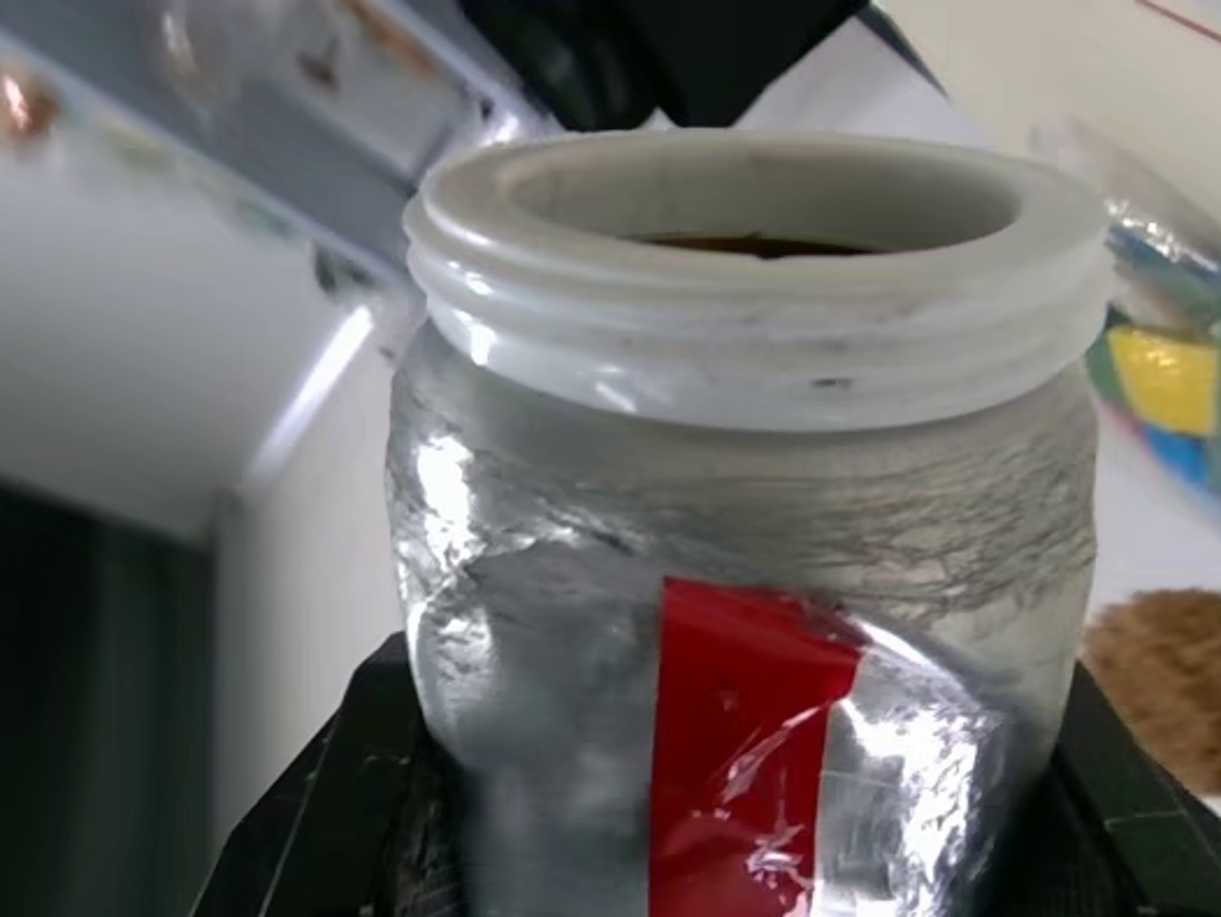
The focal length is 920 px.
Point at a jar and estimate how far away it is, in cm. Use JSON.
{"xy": [781, 493], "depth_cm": 5.3}
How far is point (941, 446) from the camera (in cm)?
5.4
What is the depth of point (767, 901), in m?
0.06
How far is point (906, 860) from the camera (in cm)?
6.3
